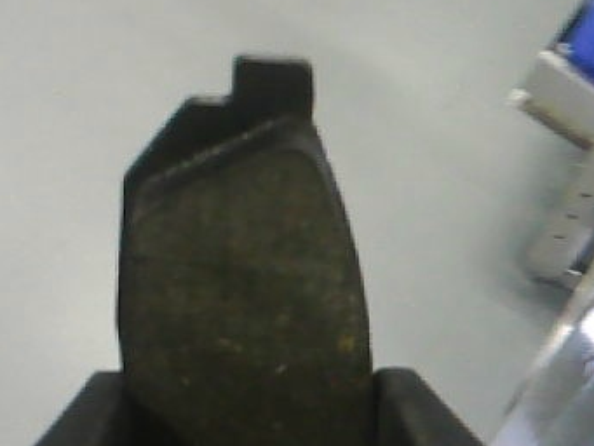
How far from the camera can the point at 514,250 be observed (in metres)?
1.47

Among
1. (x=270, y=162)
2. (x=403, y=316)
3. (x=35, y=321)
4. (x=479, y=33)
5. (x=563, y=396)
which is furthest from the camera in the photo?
(x=479, y=33)

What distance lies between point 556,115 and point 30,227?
2.687ft

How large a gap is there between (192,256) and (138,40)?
1.60m

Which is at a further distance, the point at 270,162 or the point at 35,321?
the point at 35,321

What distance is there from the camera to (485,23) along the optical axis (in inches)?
72.82

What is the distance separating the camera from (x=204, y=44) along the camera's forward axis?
1674 mm

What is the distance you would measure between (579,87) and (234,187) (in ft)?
3.93

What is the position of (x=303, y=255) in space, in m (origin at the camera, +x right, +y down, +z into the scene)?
(0.001, 0.004, 0.117)

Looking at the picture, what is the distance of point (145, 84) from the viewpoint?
5.187ft

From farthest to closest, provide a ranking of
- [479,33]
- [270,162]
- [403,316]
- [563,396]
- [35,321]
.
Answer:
[479,33] > [403,316] > [35,321] > [563,396] > [270,162]

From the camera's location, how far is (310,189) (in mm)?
117

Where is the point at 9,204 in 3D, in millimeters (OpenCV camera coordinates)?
(-463, -29, 1361)

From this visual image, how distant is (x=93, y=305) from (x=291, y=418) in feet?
3.91

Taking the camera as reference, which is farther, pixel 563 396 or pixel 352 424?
pixel 563 396

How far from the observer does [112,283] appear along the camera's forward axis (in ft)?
4.25

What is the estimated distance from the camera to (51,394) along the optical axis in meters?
1.17

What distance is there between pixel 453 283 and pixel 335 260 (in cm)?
131.3

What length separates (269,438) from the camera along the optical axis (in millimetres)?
121

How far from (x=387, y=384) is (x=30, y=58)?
5.188 feet

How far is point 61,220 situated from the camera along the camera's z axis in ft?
4.45

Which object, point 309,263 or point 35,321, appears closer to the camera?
point 309,263

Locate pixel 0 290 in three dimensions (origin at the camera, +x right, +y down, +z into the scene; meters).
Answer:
(-0.441, 0.100, 1.259)
